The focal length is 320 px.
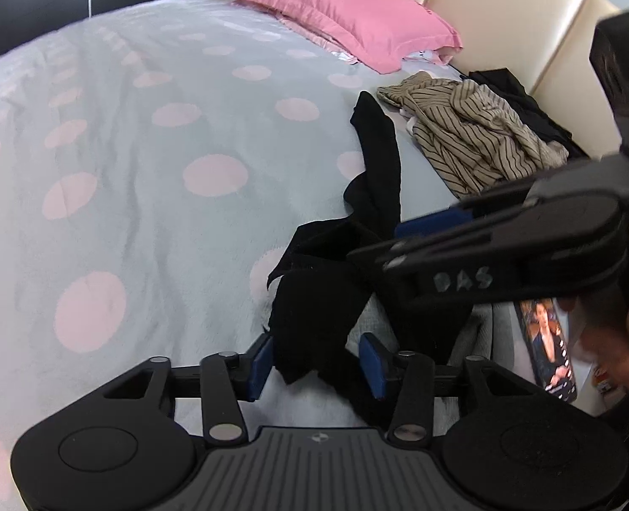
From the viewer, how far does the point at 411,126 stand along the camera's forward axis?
1.475ft

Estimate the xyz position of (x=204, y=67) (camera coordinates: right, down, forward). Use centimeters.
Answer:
(-20.2, -34.7, 47.7)

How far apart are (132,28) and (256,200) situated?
83.3 cm

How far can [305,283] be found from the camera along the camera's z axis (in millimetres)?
173

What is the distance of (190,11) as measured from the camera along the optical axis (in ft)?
2.49

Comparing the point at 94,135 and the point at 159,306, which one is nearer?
the point at 159,306

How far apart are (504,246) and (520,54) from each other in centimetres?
97.0

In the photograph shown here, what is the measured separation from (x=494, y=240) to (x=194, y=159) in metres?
0.32

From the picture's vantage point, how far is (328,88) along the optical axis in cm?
49.7

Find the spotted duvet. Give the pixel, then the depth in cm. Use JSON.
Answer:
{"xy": [157, 161], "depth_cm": 31.0}

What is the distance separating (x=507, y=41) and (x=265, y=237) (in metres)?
0.94

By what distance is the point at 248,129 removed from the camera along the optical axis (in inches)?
14.67

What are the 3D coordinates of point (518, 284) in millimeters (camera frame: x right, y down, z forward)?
(59, 8, 77)

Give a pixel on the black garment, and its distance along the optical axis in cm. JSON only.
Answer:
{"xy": [317, 322], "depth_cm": 16.5}

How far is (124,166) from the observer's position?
0.30m

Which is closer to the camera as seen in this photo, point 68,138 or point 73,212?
point 73,212

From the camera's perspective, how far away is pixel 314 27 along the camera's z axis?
672 millimetres

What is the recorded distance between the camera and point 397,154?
394mm
